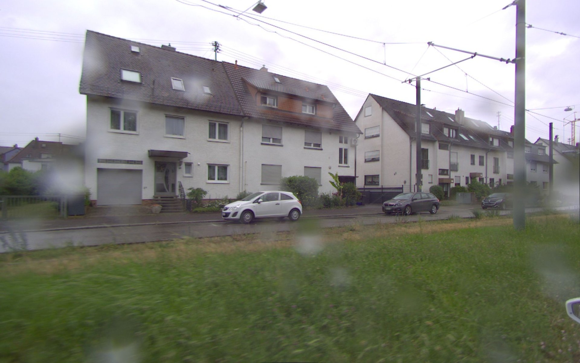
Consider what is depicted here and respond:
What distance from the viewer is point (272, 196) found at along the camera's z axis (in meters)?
14.3

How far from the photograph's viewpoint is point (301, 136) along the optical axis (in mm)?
24266

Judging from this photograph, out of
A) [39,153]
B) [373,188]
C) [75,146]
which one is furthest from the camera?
[75,146]

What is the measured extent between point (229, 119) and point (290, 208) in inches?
376

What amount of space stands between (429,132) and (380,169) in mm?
6797

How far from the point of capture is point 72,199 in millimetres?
14172

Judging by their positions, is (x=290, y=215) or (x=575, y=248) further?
(x=290, y=215)

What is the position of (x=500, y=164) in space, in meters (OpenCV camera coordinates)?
(29.03, -2.52, 41.41)

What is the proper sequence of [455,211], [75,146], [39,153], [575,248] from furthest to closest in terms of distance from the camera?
[75,146], [39,153], [455,211], [575,248]

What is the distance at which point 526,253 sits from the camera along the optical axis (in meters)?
5.45

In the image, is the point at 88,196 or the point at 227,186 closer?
the point at 88,196

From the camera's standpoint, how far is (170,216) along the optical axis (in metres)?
14.5

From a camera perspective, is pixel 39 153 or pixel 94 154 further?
pixel 39 153

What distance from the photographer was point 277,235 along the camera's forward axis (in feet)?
29.4

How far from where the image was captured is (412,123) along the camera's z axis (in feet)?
107

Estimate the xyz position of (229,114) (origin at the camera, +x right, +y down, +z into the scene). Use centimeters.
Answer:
(-445, -469, 2116)

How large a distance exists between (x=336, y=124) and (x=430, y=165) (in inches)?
563

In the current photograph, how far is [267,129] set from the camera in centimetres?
2279

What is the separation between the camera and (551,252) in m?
5.59

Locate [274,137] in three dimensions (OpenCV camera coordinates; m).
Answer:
(-1.37, -3.48, 23.24)

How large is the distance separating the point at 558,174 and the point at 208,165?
66.5 meters

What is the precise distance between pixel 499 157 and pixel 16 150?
9889 centimetres

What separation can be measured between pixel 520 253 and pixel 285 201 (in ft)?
33.3
